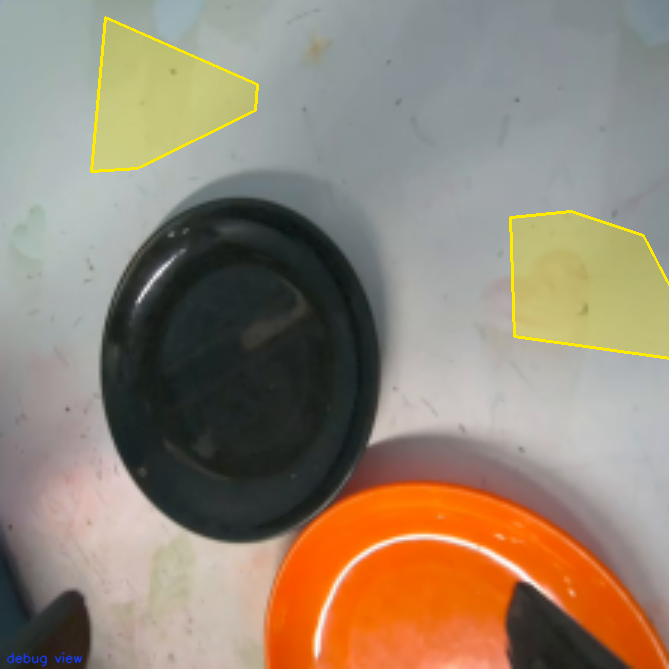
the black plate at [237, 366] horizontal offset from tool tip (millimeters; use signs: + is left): 24
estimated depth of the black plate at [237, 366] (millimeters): 219
